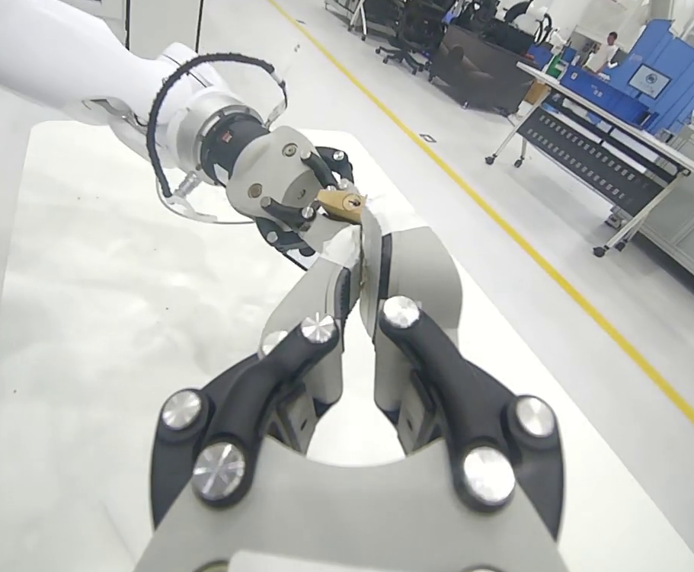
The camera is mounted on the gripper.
Ranking the spot at pixel (686, 305) and the spot at pixel (121, 314) by distance from the camera, which comes out farther? Answer in a sentence.
That's the spot at pixel (686, 305).
Ranking the spot at pixel (419, 43) and the spot at pixel (420, 174) by distance from the camera, which comes out farther? Answer in a sentence.
That's the spot at pixel (419, 43).
Ranking the spot at pixel (417, 211) and the spot at pixel (474, 165) by distance from the camera, which comes out farther? Answer in a sentence.
That's the spot at pixel (474, 165).
Camera distance of the spot at pixel (170, 381) in m? Answer in a sentence.
It's roughly 0.36 m from the lens.
The spot at pixel (419, 43) from the spot at pixel (170, 381), distance in m? Answer in a sentence.
They're about 5.38 m apart.
Between the spot at pixel (686, 305) and the spot at pixel (474, 165), how far is it in m? Tell me briefly.
roughly 1.69 m
